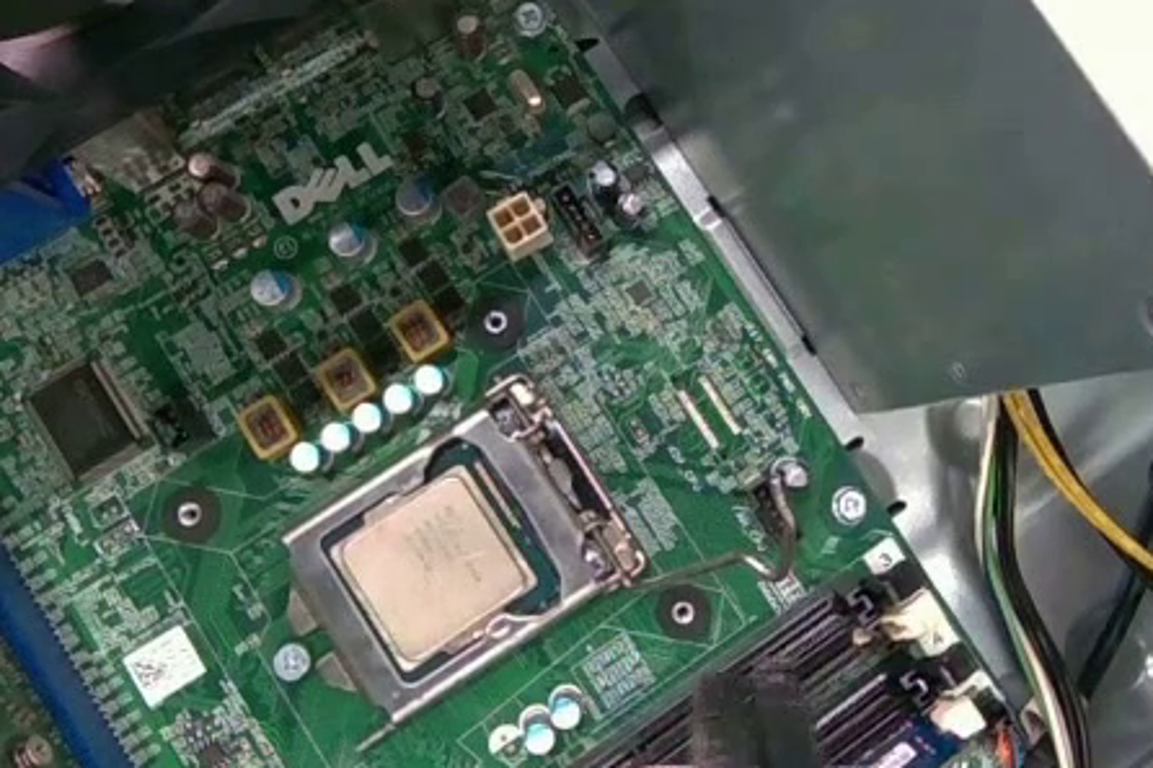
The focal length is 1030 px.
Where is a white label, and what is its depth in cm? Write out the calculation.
Pixel: (166, 663)
Edge pixels: (134, 684), (195, 649)
Span in the image = √((195 − 134)² + (684 − 649)²) = 70 px
Physical span ≈ 1.4 cm
Distance from the camera = focal length × physical span / span in the image = 1030 × 1.4 / 70 = 20.6 cm
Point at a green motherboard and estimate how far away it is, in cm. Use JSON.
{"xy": [358, 215], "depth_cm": 22.7}
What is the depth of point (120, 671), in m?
0.208
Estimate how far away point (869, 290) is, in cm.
18.2
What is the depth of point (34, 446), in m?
0.213
